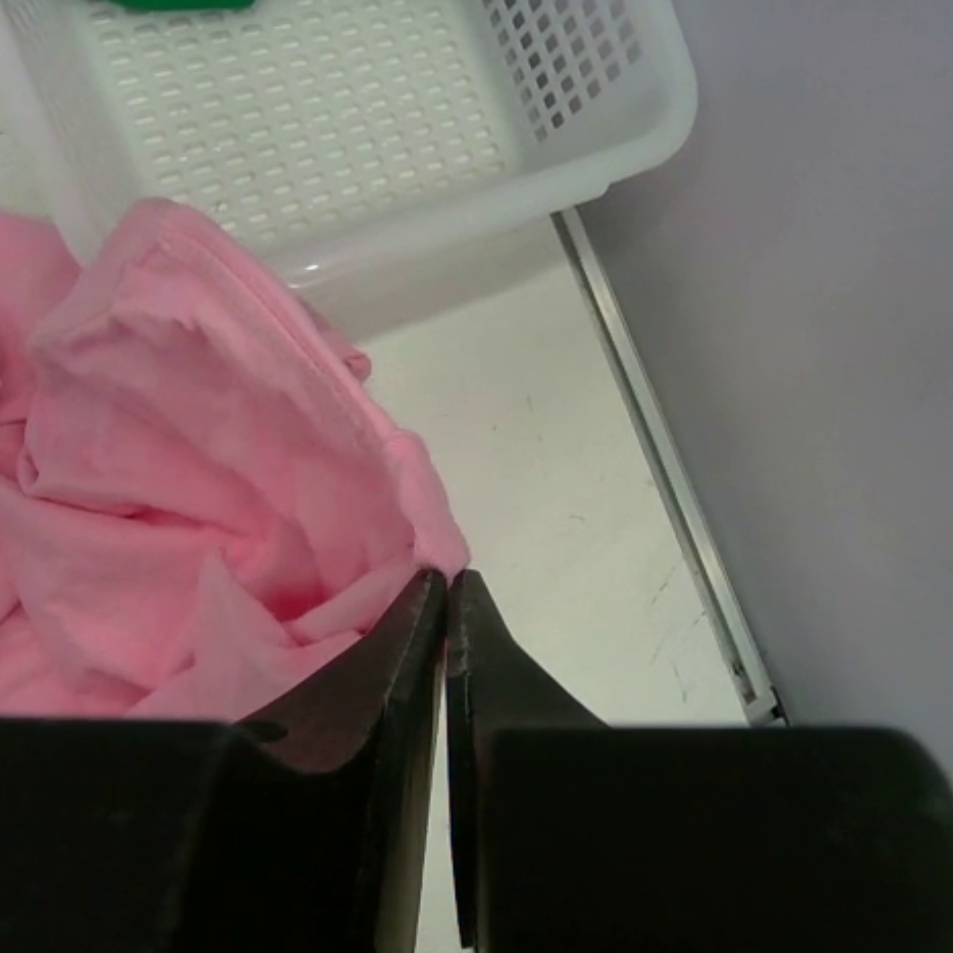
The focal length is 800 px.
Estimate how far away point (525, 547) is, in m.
0.419
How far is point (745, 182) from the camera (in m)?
0.369
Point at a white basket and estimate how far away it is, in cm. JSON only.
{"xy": [349, 133], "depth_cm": 39.6}
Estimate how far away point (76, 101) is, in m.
0.327
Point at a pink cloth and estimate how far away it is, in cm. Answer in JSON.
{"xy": [123, 490], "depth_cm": 28.4}
